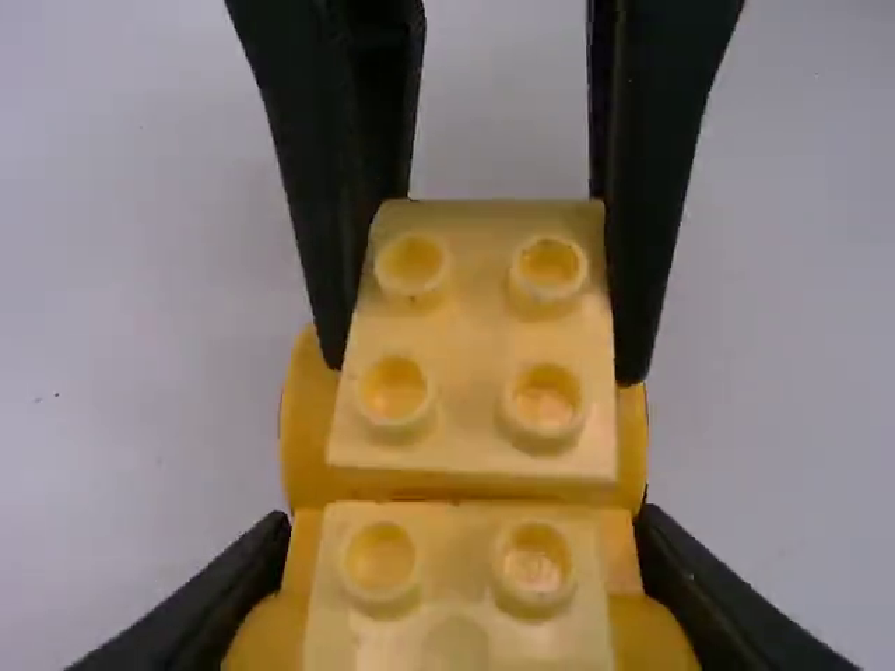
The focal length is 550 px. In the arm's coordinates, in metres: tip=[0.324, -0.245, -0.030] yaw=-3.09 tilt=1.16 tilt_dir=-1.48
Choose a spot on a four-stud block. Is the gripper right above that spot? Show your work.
Four-stud block: pixel (476, 351)
Going straight down, the gripper lands at: (462, 538)
Error right in the image ≈ 0.005 m
Error up in the image ≈ 0.006 m
Image right, in the arm's axes = (cos(yaw), sin(yaw)) = (cos(-3.09), sin(-3.09)) = (-0.999, -0.052)
Image up, in the arm's axes = (-sin(yaw), cos(yaw)) = (0.052, -0.999)
Move = error right · image right + error up · image up = 0.005 · (-0.999, -0.052) + 0.006 · (0.052, -0.999) = (-0.005, -0.006) m
Goal = tip + move = (0.324, -0.245) + (-0.005, -0.006) = (0.319, -0.251) m
Length of the move = √((-0.005)² + (-0.006)²) = 0.008 m
Lined up (within 0.02 m)? 0.008 < 0.02, so yes
